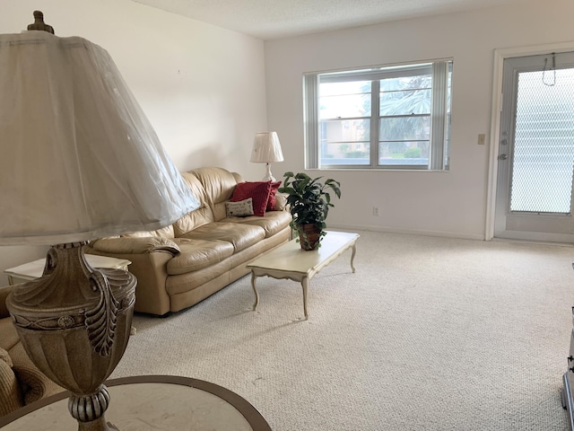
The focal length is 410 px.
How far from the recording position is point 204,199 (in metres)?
4.26

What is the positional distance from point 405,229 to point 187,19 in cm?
354

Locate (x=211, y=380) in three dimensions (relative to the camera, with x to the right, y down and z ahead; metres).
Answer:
(-0.42, 0.91, 2.29)

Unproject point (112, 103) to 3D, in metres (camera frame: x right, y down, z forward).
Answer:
(-0.31, -0.20, 0.73)

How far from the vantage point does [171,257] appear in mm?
2988

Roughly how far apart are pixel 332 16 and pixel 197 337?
12.2 feet

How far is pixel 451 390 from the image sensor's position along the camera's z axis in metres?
2.12

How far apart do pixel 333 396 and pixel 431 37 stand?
422cm

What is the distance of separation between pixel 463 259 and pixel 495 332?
5.16ft

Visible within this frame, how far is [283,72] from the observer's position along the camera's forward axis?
18.8 feet

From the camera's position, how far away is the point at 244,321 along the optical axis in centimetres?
297

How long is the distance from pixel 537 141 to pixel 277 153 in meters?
2.86

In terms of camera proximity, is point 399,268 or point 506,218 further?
point 506,218

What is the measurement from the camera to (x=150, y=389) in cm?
119

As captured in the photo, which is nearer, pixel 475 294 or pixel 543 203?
pixel 475 294

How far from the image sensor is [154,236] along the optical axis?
3412 mm

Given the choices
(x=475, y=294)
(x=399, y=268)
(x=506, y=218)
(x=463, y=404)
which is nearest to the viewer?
(x=463, y=404)

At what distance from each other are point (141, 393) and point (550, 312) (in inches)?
114

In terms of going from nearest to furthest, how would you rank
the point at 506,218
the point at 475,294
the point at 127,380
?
1. the point at 127,380
2. the point at 475,294
3. the point at 506,218

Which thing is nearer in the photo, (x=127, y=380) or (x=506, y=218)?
(x=127, y=380)

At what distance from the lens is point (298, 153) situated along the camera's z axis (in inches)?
230

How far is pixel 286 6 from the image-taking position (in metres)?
4.17

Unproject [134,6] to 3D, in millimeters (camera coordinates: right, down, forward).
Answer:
(-1413, -1927, 3832)
